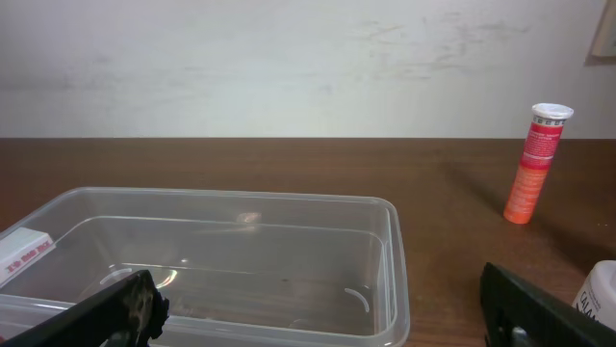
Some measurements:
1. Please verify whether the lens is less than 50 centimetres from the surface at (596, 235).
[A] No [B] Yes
B
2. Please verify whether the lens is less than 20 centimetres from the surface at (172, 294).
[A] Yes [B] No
B
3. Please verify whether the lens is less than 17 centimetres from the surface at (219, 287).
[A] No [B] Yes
A
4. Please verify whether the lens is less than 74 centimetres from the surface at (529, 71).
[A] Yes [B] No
A
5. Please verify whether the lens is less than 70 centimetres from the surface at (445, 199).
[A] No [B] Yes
B
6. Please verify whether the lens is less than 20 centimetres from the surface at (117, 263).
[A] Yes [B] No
B
